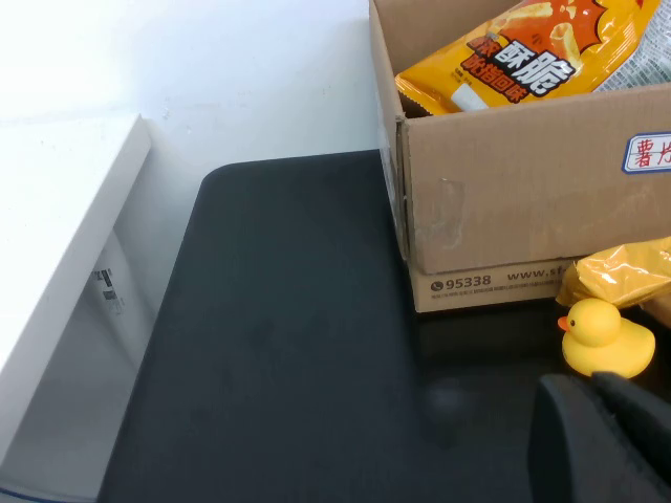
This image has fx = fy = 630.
The scene depth at pixel 599,473 is 8 centimetres.
Of pixel 527,236 and pixel 56,82, the lower depth value goes to pixel 527,236.
Along the camera's viewing axis, pixel 319,314 is 45 centimetres out.
Comparing how far pixel 555,447 and pixel 190,391 are from the camera, the farther is pixel 190,391.
From pixel 555,447 to pixel 527,236 it is 32 centimetres.
Pixel 232,464 appears at a camera distance of 36 centimetres.
